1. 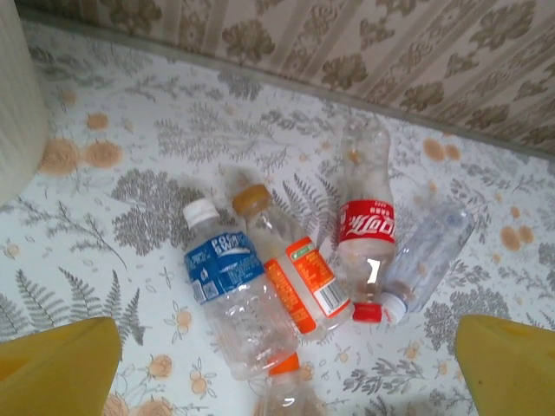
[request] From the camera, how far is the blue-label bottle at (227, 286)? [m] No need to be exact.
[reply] 0.28 metres
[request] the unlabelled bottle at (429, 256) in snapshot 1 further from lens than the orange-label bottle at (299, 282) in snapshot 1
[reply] Yes
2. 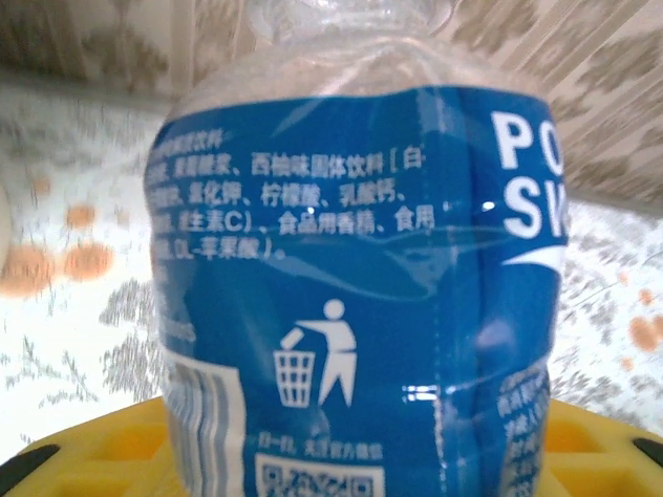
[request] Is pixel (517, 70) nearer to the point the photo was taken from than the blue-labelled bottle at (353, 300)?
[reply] No
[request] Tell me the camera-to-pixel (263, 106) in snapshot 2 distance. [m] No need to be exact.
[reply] 0.06 metres
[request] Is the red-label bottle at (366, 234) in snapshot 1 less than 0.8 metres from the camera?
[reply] Yes
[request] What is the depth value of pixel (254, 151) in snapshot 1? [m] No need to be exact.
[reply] 0.41 metres
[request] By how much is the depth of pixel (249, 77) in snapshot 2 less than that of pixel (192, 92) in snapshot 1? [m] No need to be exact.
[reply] 0.34 metres
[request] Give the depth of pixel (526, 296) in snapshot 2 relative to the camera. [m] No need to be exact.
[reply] 0.06 metres
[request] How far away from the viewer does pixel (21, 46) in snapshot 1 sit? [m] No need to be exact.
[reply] 0.23 metres
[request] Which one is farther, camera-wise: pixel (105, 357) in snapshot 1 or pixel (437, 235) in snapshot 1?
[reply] Pixel (437, 235) in snapshot 1
